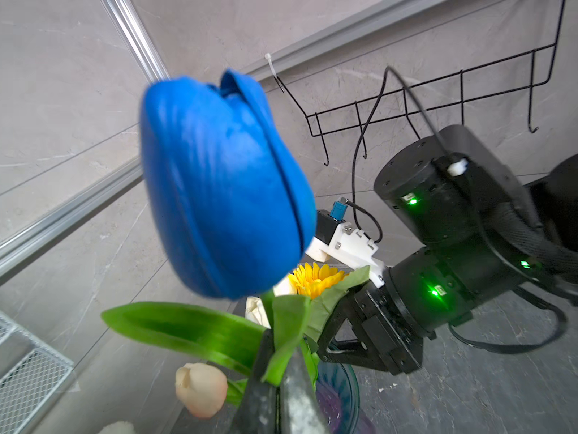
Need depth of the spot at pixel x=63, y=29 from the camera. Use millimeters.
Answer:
Roughly 389 millimeters from the viewpoint.
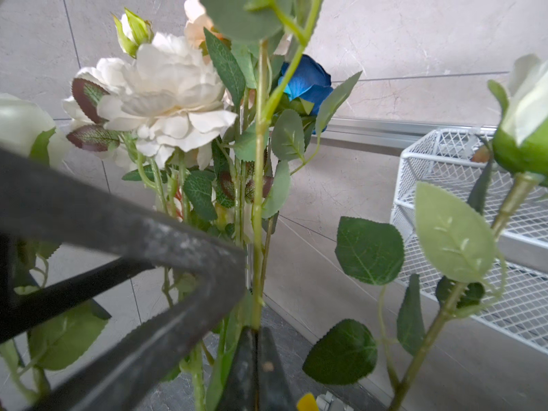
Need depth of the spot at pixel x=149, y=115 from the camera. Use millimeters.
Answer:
Roughly 111 millimeters from the viewpoint.
